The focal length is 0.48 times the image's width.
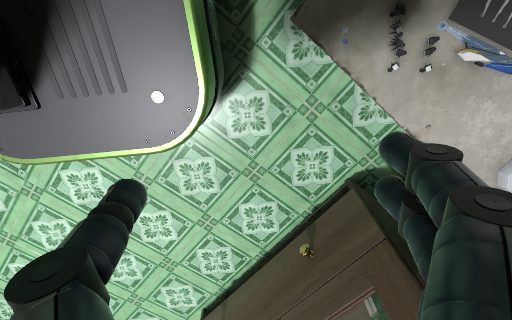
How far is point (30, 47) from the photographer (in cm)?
39.6

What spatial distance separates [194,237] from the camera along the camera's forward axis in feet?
2.90

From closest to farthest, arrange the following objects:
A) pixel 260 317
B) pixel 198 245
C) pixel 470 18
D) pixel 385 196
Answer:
pixel 385 196 < pixel 470 18 < pixel 260 317 < pixel 198 245

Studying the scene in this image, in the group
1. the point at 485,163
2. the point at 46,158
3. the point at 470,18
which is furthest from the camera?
the point at 46,158

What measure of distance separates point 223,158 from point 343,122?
0.36 metres

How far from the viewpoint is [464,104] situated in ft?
1.31

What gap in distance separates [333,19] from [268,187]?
53.4 cm

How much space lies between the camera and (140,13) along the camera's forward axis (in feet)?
1.24

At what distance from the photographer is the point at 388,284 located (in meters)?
0.46

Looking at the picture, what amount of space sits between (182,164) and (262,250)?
421 mm

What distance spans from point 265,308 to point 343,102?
1.972 feet

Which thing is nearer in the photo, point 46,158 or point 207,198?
point 46,158

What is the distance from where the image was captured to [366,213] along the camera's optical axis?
60.9 centimetres

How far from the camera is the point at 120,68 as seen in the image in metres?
0.41

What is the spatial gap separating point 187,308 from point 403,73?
3.646ft

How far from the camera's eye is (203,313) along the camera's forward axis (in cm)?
101.6

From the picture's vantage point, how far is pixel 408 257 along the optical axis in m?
0.52

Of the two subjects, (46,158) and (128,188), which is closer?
(128,188)

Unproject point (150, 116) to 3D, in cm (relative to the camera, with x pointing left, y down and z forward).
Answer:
(18.3, -7.6, 44.2)

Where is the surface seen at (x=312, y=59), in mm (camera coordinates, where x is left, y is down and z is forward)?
(-143, -254, 642)

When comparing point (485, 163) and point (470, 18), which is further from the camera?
point (485, 163)

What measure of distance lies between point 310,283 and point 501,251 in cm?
64.2

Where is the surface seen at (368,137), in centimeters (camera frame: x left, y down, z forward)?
(-32.3, -6.5, 73.0)
